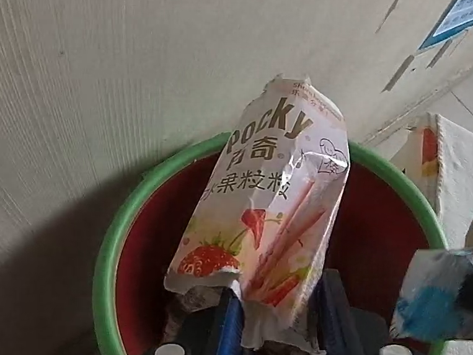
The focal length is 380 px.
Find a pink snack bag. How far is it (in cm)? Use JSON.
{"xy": [257, 231], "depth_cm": 10.7}
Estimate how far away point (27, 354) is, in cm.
38.1
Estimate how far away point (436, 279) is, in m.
0.150
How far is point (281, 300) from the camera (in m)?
0.102
